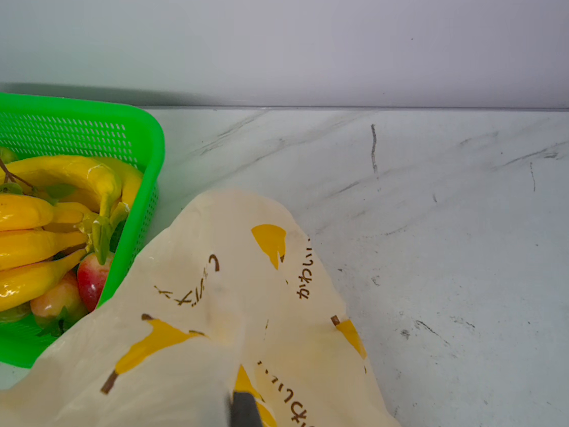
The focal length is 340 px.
**Question:** How far back from the lens is the spot at (x=517, y=243) in centimetres?
**Answer:** About 41.1 cm.

**Question:** what is distance between the spot at (x=110, y=50) and the spot at (x=39, y=304)
[centimetres]
**Answer:** About 31.7 cm.

**Question:** Please give distance of the spot at (x=555, y=335) from the spot at (x=226, y=389). [centimetres]
**Answer:** About 39.5 cm.

